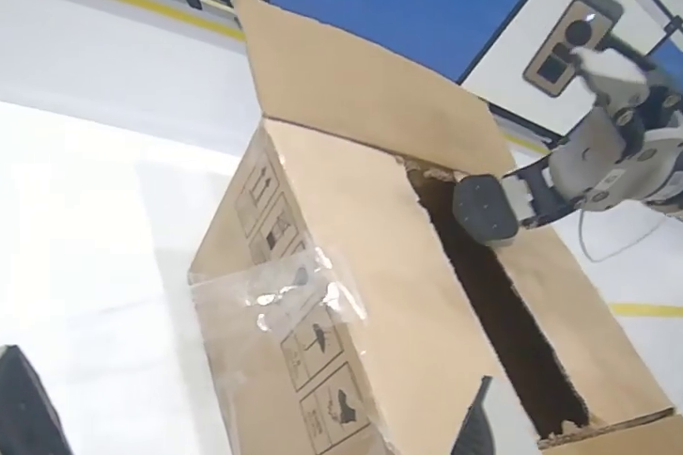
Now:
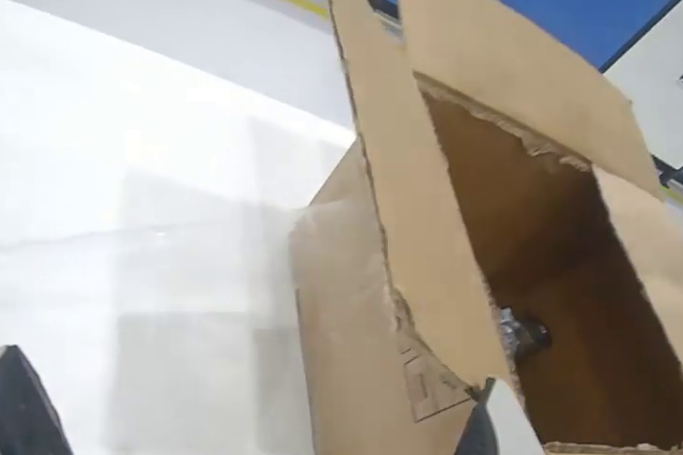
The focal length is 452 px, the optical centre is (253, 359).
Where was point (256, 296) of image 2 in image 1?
[164, 346]
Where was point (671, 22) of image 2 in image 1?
out of view
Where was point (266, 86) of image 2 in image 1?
[164, 106]
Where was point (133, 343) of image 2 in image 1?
hidden
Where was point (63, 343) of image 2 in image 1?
out of view
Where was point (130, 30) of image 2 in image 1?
[16, 66]
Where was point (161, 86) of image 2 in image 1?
[41, 144]
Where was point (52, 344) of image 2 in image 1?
out of view
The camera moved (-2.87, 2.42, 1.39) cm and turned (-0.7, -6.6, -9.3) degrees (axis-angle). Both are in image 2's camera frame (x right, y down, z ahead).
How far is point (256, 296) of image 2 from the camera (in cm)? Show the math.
Match in image 1: (164, 346)
Lens distortion: small
Corrected for the turn = (164, 346) rotated by (0.7, 6.6, 9.3) degrees = (221, 331)
Disparity in x = 221 - 256 = -35 px
Pixels from centre = 221 - 253 = -32 px
Depth = (focal length * move right - pixels from centre * move ahead) / disparity = (452 * (-2.87) - (-32) * 1.39) / (-35) = (-1297.24 - (-44.48)) / (-35) = -1252.76 / (-35) = 35.8 cm
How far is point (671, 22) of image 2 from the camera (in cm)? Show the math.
Match in image 1: out of view, so can't triangulate
Depth by eye ~ 214.4 cm
